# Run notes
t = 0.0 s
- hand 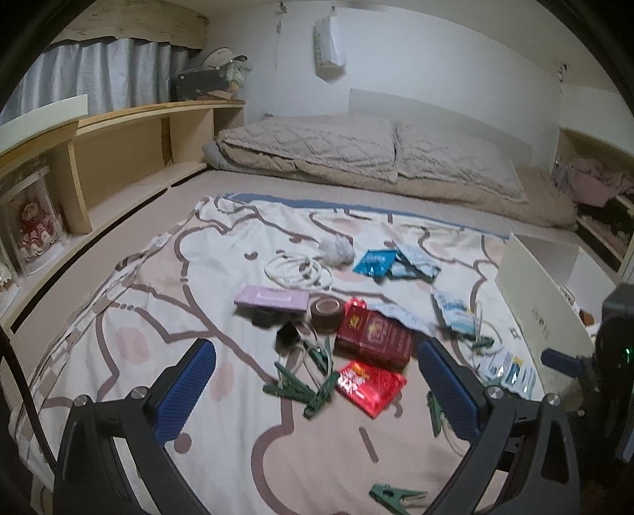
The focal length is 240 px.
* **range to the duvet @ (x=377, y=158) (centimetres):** 83.4
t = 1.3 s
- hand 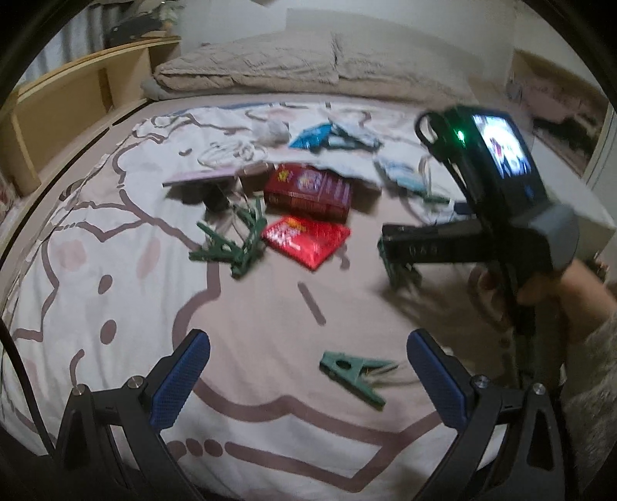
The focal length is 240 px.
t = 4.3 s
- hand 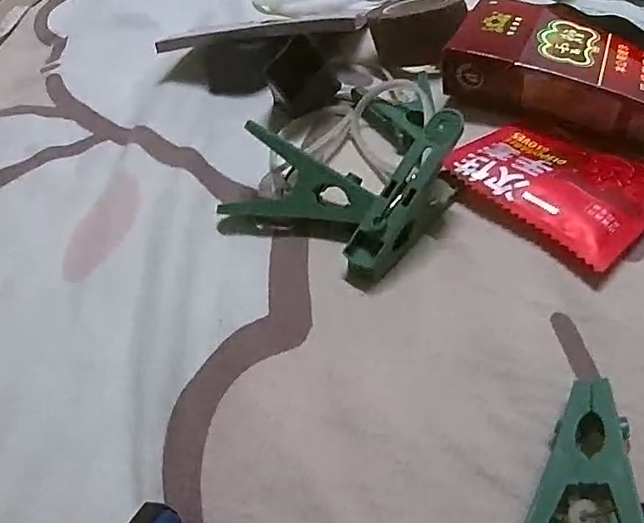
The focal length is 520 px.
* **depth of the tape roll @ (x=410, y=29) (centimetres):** 19.8
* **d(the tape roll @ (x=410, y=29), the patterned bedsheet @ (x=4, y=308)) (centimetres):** 18.2
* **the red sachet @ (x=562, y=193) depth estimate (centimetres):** 14.2
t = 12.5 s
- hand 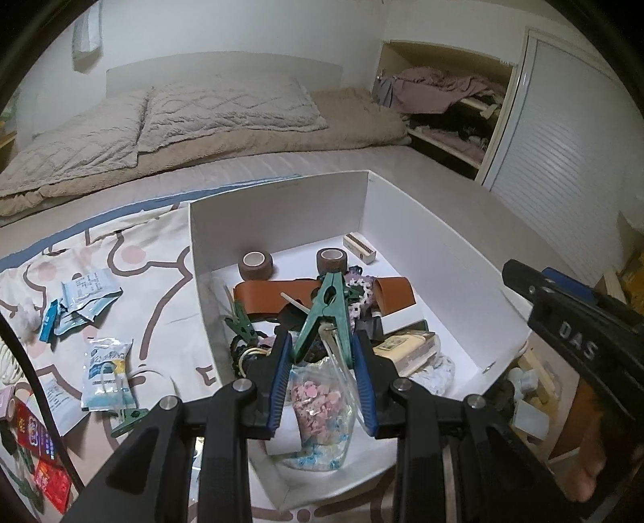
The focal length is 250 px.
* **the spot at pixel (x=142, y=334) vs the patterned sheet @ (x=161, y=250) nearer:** spot at pixel (x=142, y=334)
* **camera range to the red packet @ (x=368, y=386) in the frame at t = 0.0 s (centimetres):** 23.0
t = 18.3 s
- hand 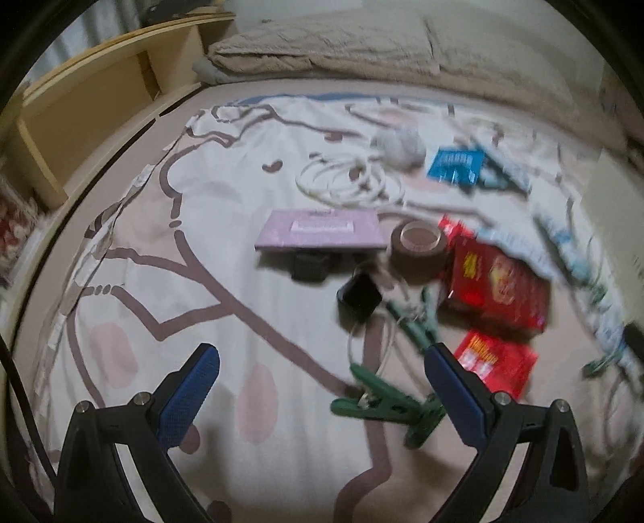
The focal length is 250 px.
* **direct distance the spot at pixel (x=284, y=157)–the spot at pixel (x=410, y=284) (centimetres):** 21.7
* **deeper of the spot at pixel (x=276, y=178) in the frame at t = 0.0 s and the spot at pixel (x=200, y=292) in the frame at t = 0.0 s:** spot at pixel (x=276, y=178) in the frame at t = 0.0 s
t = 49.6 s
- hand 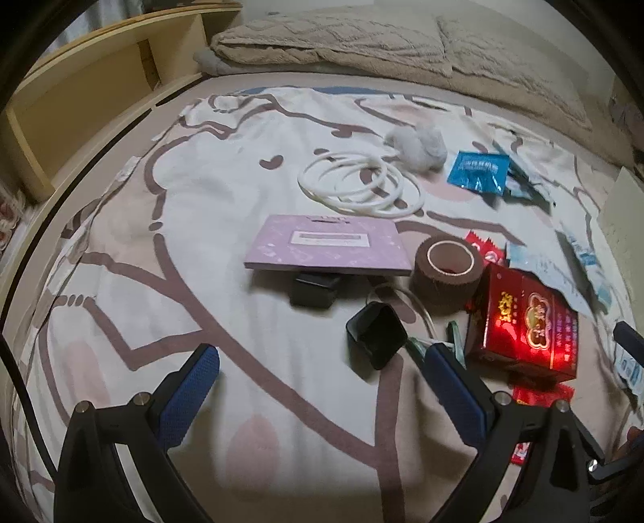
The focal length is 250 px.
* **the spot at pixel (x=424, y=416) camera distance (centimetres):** 10.7
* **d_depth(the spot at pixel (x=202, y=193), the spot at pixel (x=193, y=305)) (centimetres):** 5.7
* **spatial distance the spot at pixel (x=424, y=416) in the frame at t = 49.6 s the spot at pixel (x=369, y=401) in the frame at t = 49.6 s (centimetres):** 3.1
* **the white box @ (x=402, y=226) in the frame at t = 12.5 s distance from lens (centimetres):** 32.3
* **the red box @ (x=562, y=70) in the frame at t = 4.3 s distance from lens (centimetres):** 16.0
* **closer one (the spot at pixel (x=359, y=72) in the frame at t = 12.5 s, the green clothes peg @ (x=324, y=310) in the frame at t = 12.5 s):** green clothes peg @ (x=324, y=310) in the frame at t = 12.5 s
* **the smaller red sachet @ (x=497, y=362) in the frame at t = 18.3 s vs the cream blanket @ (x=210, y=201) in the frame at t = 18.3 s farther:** cream blanket
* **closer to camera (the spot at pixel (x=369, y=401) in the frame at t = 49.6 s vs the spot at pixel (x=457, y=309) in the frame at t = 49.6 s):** spot at pixel (x=369, y=401) in the frame at t = 49.6 s
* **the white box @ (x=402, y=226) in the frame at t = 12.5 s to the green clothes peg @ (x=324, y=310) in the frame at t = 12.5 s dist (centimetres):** 24.5
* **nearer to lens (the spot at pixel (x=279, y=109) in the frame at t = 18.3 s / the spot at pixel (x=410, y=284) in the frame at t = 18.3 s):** spot at pixel (x=410, y=284) in the frame at t = 18.3 s
